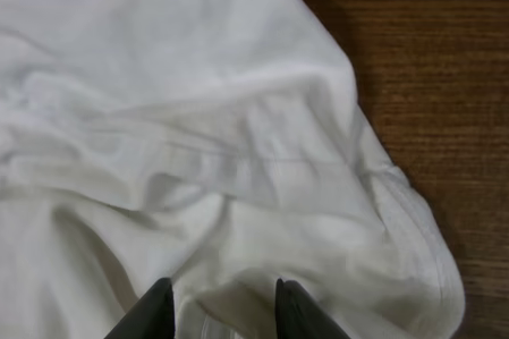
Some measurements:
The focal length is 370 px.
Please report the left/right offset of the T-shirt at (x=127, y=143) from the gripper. Something like 3.9 centimeters left.
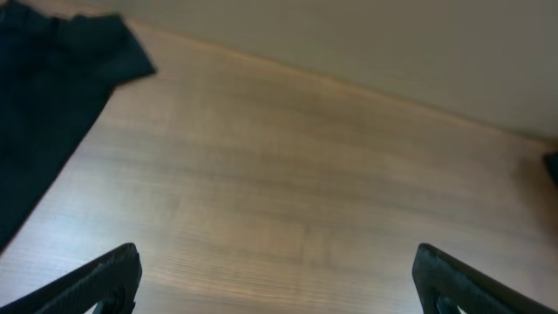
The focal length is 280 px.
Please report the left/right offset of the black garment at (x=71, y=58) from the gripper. Something like 28.0 centimeters left.
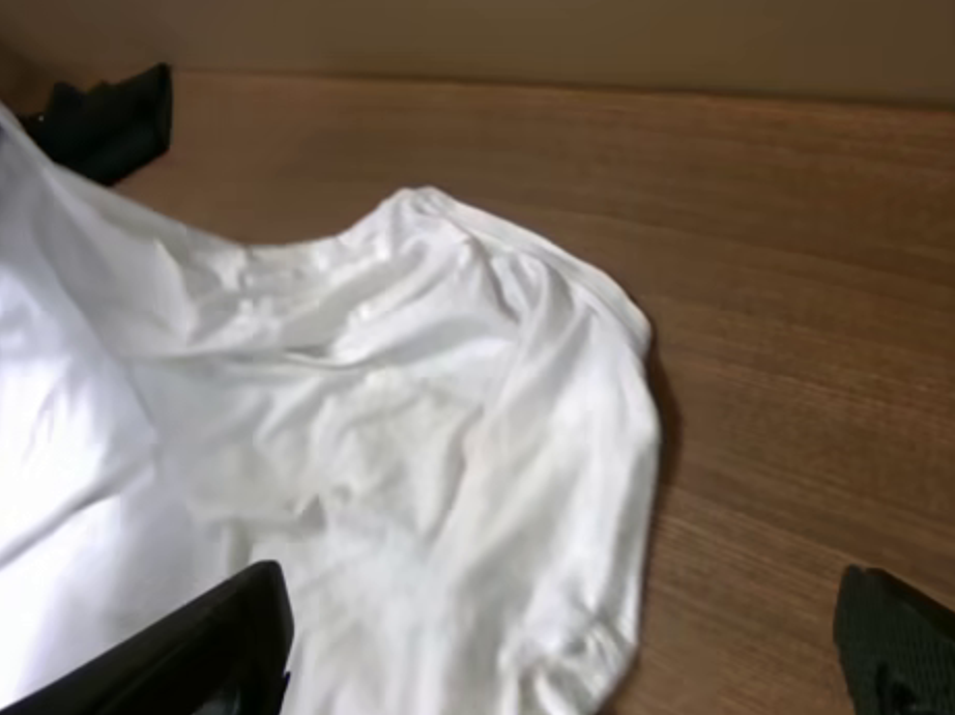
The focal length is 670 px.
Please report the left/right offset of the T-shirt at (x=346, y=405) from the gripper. Something like 13.4 centimeters left.
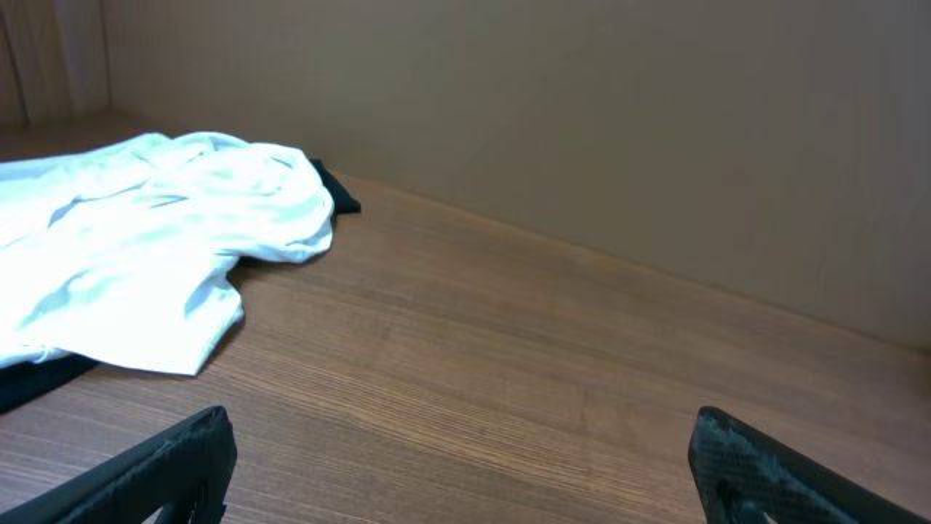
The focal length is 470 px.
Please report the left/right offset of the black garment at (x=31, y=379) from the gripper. Something like 24.1 centimeters left.
